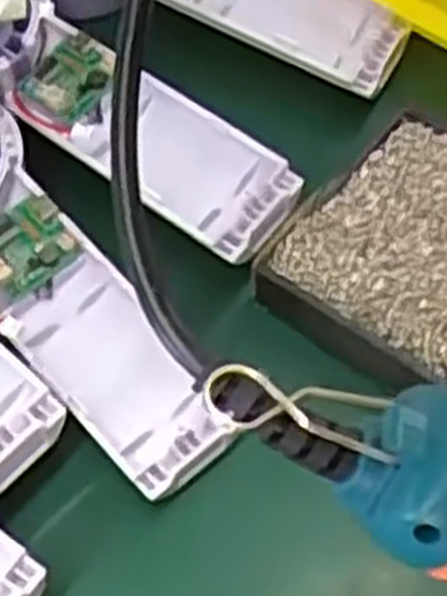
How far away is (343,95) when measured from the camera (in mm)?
395

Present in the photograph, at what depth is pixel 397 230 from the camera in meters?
0.353

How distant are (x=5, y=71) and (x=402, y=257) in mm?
160

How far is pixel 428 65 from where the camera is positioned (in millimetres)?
406

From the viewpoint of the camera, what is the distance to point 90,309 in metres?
0.354

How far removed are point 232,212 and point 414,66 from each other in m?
0.103

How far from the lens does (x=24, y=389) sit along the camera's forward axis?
0.319 metres

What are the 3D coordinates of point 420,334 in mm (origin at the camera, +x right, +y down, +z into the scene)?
(64, 12, 341)

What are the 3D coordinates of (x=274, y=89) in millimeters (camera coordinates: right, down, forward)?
(20, -81, 408)

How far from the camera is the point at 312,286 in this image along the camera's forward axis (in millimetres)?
347

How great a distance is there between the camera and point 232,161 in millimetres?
368

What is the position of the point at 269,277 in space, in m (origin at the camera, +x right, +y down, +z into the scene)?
(0.015, -0.007, 0.347)

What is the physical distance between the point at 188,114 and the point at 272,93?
50 millimetres

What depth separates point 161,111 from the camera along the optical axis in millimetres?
376

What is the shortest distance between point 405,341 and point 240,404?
0.147 metres

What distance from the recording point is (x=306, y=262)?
350 millimetres
